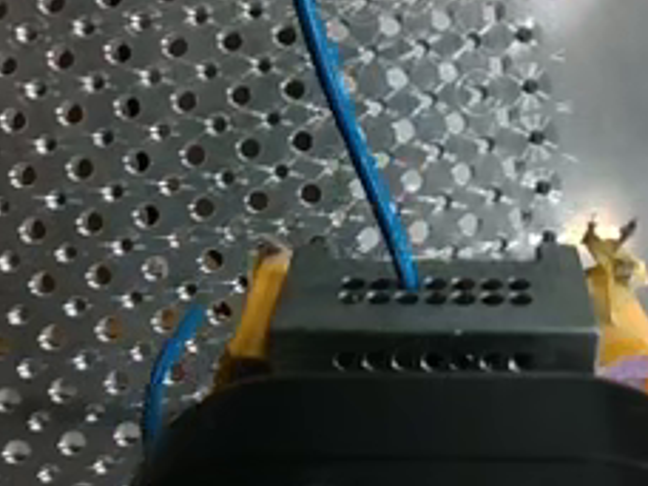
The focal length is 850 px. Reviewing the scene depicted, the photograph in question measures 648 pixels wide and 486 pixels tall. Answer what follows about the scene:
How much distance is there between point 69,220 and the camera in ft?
1.072

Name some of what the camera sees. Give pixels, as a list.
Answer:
- connector [427, 311]

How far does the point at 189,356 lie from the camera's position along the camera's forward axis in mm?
330

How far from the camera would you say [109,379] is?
0.332 m

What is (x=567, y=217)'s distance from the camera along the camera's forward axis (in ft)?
1.077

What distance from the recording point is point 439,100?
0.325 meters

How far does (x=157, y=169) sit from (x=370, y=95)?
8.4 cm

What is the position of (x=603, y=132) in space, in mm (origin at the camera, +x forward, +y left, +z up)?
(326, -110, 44)

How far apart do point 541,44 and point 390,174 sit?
7.8 centimetres

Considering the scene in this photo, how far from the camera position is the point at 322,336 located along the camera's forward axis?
102 mm

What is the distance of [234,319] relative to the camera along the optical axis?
32.9cm

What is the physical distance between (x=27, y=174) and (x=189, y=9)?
3.32 inches

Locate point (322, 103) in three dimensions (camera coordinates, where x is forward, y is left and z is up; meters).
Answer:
(0.325, 0.000, 0.053)

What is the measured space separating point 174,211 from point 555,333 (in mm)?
243

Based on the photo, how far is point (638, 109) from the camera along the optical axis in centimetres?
32.5
